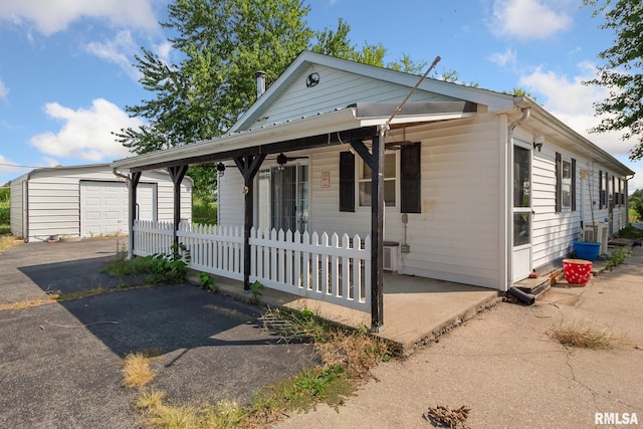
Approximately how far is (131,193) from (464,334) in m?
7.81

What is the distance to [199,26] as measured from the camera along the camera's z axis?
1925 centimetres

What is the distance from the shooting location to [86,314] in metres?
4.33

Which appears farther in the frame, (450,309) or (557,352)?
(450,309)

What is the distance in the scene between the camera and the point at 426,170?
5496mm

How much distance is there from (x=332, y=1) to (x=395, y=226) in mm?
14190

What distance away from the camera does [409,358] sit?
10.0 feet

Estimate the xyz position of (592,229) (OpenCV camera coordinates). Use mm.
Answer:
(6324, 352, 7906)

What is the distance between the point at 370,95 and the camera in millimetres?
6734

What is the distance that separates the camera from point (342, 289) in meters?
4.28

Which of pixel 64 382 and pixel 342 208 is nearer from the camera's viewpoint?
pixel 64 382

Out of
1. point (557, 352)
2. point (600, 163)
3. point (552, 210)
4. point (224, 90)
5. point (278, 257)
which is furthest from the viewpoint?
point (224, 90)

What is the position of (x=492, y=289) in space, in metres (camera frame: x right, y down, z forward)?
(2.42, 1.06, 4.78)

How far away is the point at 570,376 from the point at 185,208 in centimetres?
1592

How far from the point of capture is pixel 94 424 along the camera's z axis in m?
2.11

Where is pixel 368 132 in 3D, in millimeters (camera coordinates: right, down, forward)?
(482, -850, 3492)

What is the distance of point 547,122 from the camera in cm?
519

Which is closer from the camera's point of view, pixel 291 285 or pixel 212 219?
pixel 291 285

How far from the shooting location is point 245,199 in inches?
201

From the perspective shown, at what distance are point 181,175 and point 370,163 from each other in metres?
4.61

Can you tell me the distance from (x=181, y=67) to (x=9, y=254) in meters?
11.8

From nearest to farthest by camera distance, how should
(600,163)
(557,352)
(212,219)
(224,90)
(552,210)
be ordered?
(557,352) < (552,210) < (600,163) < (224,90) < (212,219)

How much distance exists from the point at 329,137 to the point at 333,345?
7.24ft
